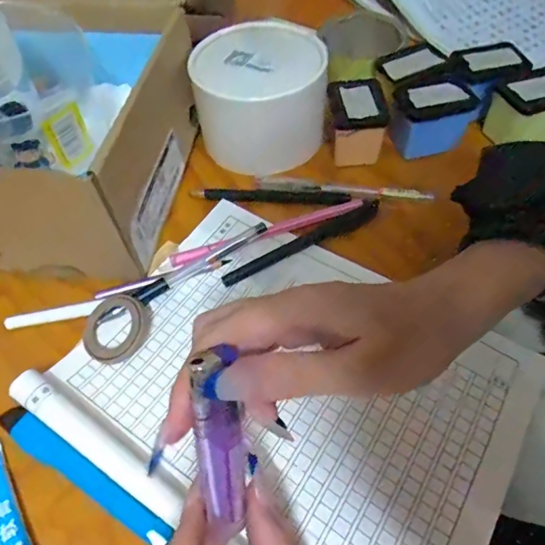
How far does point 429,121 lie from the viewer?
36.6 cm

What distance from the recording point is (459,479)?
0.247 m

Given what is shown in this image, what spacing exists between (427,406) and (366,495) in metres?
0.063

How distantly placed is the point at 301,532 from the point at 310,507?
1.3 centimetres

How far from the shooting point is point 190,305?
318 mm

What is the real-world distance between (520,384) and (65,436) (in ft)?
0.887

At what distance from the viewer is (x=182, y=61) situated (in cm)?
35.5

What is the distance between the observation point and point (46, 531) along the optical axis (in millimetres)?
243

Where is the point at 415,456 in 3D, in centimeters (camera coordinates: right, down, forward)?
(8.0, 10.3, 25.3)

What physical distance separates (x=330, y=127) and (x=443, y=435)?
0.246 m

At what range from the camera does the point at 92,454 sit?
0.815ft

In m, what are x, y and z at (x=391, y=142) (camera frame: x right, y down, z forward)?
(0.099, -0.109, 0.378)

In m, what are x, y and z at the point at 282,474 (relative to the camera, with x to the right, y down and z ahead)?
(0.006, 0.111, 0.247)

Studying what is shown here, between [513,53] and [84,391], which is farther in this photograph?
[513,53]

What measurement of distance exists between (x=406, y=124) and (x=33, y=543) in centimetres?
38.1

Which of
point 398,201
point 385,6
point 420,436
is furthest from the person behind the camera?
point 385,6

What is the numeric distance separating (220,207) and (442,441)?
0.758ft

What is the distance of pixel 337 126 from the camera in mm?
368

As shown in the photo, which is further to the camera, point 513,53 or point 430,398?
point 513,53

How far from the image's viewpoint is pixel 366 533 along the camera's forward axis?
0.764 feet

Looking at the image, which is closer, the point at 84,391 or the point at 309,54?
the point at 84,391

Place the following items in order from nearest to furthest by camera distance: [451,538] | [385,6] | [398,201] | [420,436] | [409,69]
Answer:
1. [451,538]
2. [420,436]
3. [398,201]
4. [409,69]
5. [385,6]

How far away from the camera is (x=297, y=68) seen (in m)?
0.363
